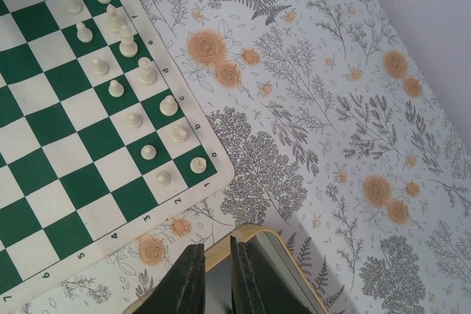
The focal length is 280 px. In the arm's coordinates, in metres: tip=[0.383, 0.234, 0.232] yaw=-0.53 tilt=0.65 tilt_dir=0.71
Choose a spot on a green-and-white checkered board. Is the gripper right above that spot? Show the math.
Green-and-white checkered board: at (52, 196)
Spot straight below the gripper: (179, 223)
Error right in the image ≈ -0.129 m
Error up in the image ≈ 0.029 m
Image right, in the arm's axes = (cos(yaw), sin(yaw)) = (cos(-0.53), sin(-0.53)) = (0.863, -0.506)
Image up, in the arm's axes = (-sin(yaw), cos(yaw)) = (0.506, 0.863)
Move = error right × image right + error up × image up = -0.129 × (0.863, -0.506) + 0.029 × (0.506, 0.863) = (-0.097, 0.090) m
Goal = tip + move = (0.383, 0.234) + (-0.097, 0.090) = (0.286, 0.324) m
Distance to move = √((-0.097)² + 0.090²) = 0.132 m
Lined up (within 0.02 m)? 0.132 ≥ 0.02, so no
